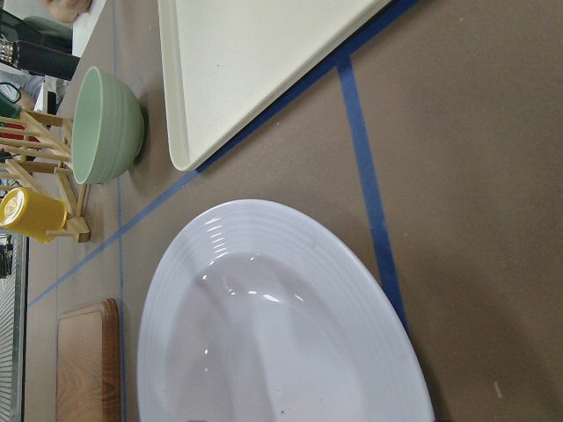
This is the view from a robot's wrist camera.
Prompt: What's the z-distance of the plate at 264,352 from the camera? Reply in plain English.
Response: 0.254 metres from the camera.

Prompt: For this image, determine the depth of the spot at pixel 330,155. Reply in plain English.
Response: About 0.232 metres.

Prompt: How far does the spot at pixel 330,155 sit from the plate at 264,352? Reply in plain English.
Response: My estimate is 0.129 metres.

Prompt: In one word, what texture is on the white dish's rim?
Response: Ridged

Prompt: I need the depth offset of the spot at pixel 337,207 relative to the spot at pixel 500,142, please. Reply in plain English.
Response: About 0.066 metres.

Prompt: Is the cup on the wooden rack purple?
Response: No, the cup on the wooden rack is yellow.

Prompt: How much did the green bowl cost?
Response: I can't tell the green bowl's price from the photo.

